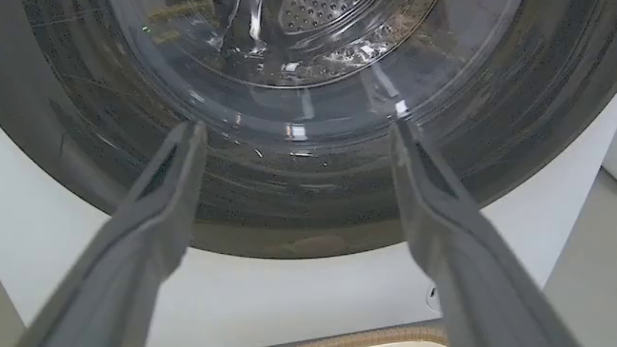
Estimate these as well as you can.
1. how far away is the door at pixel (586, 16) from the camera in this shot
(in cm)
Looks like 32 cm.
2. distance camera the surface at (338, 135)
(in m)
Close to 0.40 m.
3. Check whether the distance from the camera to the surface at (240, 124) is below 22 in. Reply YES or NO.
YES
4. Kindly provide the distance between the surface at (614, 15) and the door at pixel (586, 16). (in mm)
roughly 19 mm
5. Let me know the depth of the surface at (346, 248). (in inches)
Roughly 17 in from the viewpoint.
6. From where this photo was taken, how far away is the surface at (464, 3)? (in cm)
Around 37 cm.
